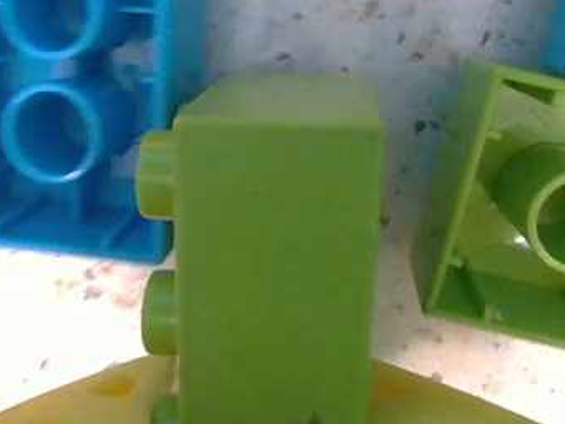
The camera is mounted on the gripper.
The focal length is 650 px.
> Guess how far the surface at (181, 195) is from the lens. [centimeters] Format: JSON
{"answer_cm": 6}
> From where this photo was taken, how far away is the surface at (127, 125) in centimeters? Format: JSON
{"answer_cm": 9}
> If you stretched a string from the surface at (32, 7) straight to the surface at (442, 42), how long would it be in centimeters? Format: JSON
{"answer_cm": 6}
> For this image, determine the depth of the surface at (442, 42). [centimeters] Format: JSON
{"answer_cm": 9}
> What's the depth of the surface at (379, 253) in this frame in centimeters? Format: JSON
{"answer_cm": 11}
